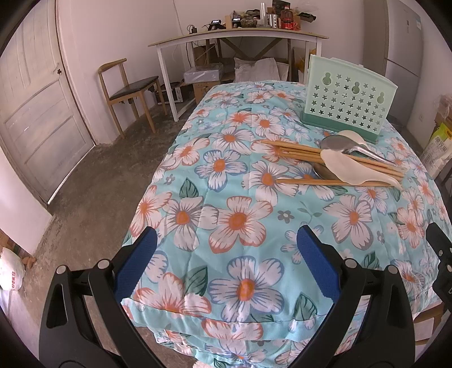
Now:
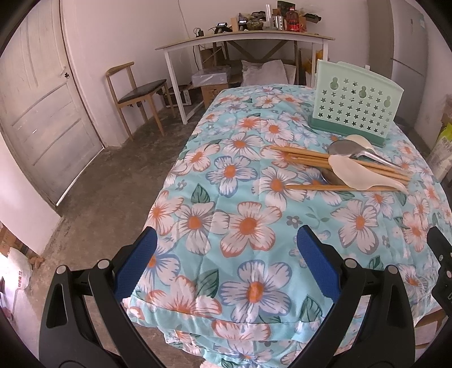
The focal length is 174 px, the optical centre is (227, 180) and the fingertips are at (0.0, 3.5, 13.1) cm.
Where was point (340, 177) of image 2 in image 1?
[333, 172]
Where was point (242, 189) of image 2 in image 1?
[232, 184]
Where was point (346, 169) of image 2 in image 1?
[338, 164]
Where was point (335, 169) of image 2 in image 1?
[327, 164]
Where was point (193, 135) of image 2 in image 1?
[182, 130]
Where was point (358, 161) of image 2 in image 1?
[351, 156]
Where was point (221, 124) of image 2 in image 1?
[211, 119]
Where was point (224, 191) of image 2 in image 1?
[213, 186]
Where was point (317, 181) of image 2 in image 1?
[309, 175]
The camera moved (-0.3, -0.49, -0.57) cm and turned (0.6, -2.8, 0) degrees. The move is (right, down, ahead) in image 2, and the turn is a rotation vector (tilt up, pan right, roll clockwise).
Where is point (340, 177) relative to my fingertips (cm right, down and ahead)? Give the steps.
In image 1: (333, 172)
Lens distortion: too large to triangulate
Depth by eye ≈ 18.4 cm
Right of the camera ≈ 14.1 cm
Down from the camera ≈ -0.3 cm
Offset = (right, down, depth) − fingertips = (14.1, -0.3, 18.4) − (0.0, 3.5, 13.1) = (14.1, -3.8, 5.3) cm
Between the fingers? no
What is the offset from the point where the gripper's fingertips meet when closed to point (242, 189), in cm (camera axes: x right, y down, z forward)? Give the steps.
In image 1: (232, 184)
Lens distortion: small
With the camera's turn undone = (232, 184) rotated by (-0.6, 2.8, 0) degrees = (241, 186)
Disparity in y = 186 − 189 = -3 px, too small to triangulate
Depth by eye ≈ 21.3 cm
Right of the camera = (x − centre x) × depth / focal length = (242 − 227) × 21.3 / 174 = 1.8 cm
Down from the camera = (y − centre y) × depth / focal length = (189 − 180) × 21.3 / 174 = 1.1 cm
Offset = (right, down, depth) − fingertips = (1.8, 1.1, 21.3) − (0.0, 3.5, 13.1) = (1.8, -2.4, 8.2) cm
Between the fingers? no
